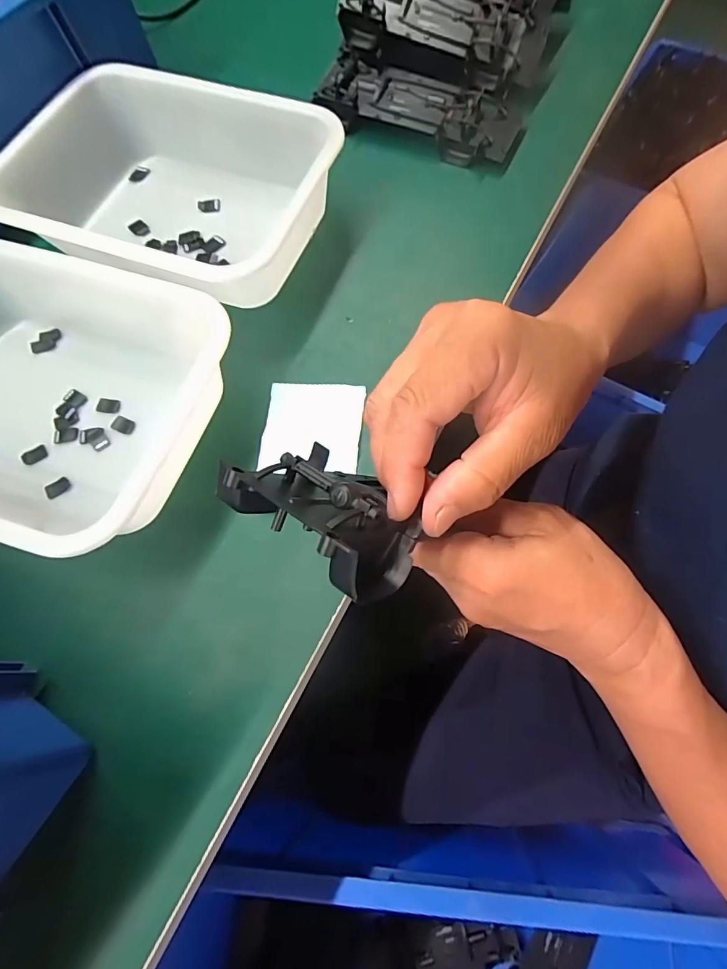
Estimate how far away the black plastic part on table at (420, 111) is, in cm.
43.5
